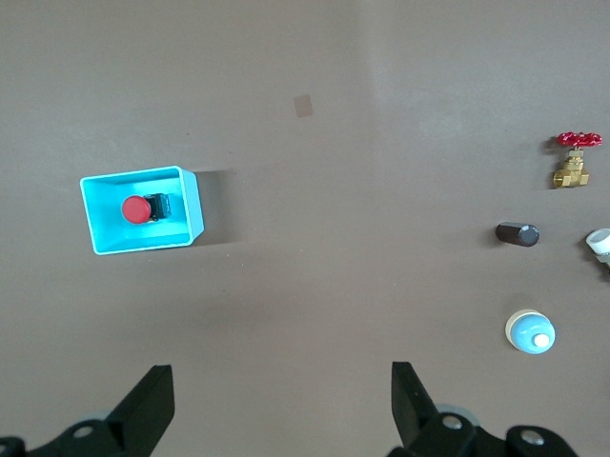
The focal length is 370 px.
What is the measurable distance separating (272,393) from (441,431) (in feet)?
1.836

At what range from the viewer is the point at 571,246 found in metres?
0.543

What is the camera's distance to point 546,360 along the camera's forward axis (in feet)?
1.877

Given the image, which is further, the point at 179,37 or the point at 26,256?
the point at 26,256

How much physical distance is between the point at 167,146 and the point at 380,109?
32.1 cm

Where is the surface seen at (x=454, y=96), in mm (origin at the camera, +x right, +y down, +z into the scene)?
(207, -193, 520)

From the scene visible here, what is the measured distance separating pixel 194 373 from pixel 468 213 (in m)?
0.505

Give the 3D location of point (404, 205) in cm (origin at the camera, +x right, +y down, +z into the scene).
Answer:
(14.3, -4.1, 54.9)

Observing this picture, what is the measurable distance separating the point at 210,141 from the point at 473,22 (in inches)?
16.01

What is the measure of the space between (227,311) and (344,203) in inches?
9.99

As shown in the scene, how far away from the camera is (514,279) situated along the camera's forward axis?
1.824ft

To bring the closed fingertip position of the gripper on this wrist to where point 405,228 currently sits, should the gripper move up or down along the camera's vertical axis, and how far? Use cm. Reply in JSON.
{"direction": "up", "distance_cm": 6.9}

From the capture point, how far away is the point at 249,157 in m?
0.552

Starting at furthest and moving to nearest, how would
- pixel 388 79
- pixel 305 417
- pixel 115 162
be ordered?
pixel 305 417
pixel 115 162
pixel 388 79

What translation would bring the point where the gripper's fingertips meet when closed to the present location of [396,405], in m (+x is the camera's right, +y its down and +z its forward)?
(0.045, 0.006, -0.020)

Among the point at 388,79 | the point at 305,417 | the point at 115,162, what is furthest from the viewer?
the point at 305,417

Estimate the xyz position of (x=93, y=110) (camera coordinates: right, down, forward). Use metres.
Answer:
(-0.324, -0.184, 0.554)

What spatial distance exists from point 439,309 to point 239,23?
0.518 m

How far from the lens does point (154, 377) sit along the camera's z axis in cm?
13.6

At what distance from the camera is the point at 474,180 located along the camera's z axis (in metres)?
0.537

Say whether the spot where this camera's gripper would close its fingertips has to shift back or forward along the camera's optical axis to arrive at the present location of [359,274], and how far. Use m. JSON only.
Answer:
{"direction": "forward", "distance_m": 0.405}

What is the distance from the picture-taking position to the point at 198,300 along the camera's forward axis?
0.591 meters

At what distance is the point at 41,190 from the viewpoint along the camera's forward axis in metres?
0.578

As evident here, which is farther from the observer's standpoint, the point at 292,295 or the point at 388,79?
the point at 292,295

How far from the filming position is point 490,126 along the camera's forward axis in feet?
1.718

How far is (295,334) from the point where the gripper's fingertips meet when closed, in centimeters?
43.8
